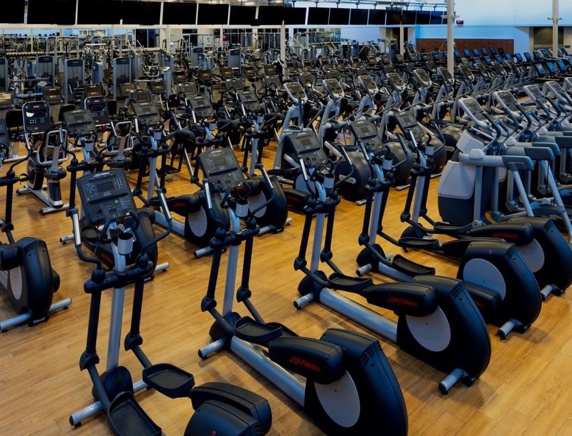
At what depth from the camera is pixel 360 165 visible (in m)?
5.81

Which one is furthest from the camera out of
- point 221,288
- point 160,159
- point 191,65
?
point 191,65

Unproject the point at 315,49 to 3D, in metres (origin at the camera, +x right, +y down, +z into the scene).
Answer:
(0.95, -5.39, 17.34)

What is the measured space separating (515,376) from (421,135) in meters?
2.82

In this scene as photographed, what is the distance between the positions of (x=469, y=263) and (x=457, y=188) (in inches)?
61.9

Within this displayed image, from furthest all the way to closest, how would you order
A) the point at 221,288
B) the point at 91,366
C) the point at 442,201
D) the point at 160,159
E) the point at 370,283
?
the point at 160,159
the point at 442,201
the point at 221,288
the point at 370,283
the point at 91,366

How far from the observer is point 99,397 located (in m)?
2.69

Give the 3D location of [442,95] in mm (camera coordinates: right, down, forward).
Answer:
(2617, -2047, 9086)

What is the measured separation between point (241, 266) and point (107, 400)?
1889 millimetres

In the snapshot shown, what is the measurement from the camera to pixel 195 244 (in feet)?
16.1

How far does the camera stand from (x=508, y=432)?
257 cm

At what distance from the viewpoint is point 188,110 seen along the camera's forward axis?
6.48m

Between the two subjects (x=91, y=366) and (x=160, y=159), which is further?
(x=160, y=159)

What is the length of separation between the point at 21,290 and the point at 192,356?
4.16ft

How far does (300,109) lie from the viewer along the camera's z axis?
22.4ft

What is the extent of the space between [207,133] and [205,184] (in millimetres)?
2569

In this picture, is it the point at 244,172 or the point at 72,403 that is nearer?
the point at 72,403

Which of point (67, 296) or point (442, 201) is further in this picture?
point (442, 201)

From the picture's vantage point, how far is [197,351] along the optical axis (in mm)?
3264

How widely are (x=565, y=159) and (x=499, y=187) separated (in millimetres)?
1491

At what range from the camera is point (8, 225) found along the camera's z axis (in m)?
4.48

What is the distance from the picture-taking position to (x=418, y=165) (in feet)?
14.5

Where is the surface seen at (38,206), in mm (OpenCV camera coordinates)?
(-2735, -125, 6012)
